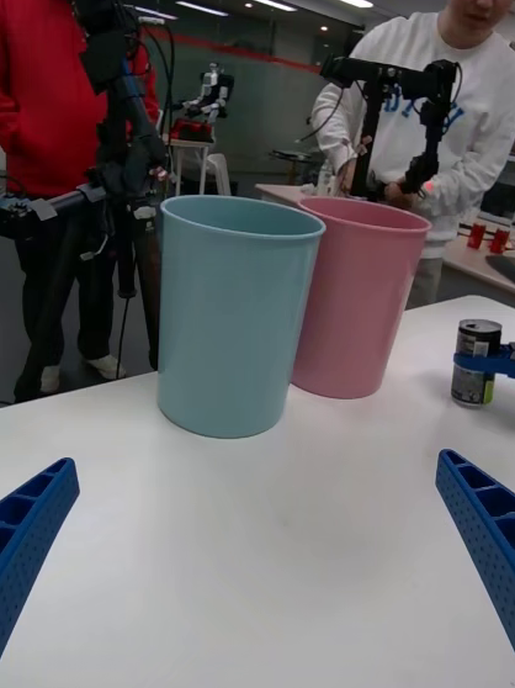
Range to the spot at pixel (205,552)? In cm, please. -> Roughly 36.0 cm.
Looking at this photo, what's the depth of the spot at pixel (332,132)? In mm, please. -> Roughly 1181 mm.
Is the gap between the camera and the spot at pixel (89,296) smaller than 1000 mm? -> No
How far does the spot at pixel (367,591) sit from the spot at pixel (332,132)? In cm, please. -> My estimate is 109.0 cm.
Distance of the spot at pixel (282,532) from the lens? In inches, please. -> Looks like 15.3 in.
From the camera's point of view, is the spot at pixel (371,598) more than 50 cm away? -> No
